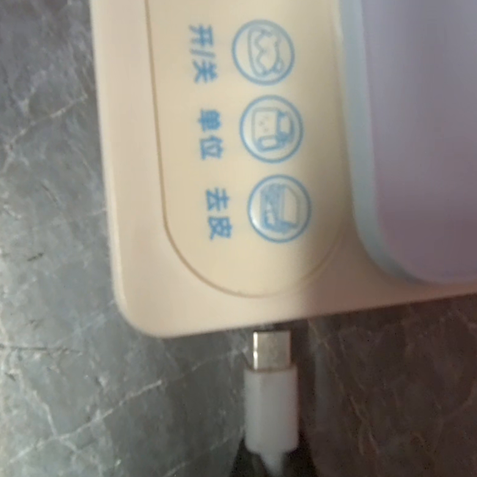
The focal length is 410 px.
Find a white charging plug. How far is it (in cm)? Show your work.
Position in the image: (273, 408)
Opposite edges: (244, 403), (298, 403)
Size in pixels = 298 − 244 = 54 px
Actual size ≈ 1.1 cm
Depth = focal length × actual size / size in pixels = 410 × 1.1 / 54 = 8.4 cm
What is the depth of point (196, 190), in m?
0.077
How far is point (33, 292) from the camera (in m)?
0.091
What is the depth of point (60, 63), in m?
0.095
